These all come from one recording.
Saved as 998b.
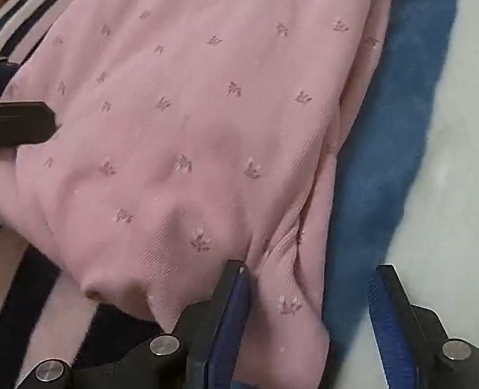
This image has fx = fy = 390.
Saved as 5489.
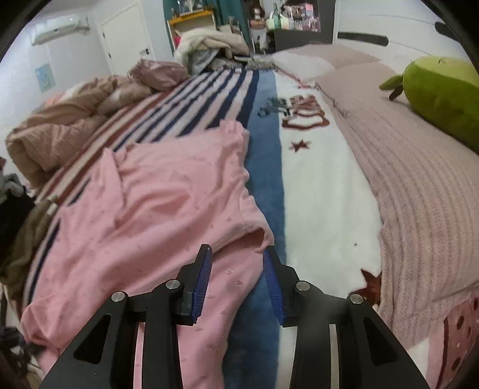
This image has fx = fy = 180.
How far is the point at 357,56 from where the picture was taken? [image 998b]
Approximately 142 mm.
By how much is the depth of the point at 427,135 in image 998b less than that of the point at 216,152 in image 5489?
142 mm.
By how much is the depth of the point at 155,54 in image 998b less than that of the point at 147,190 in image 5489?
86 mm.
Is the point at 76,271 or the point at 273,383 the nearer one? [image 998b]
The point at 273,383.
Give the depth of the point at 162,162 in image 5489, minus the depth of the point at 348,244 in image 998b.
172 mm.
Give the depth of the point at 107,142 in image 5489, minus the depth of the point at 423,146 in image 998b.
335 mm.
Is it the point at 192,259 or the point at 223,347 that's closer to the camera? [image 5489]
The point at 223,347.
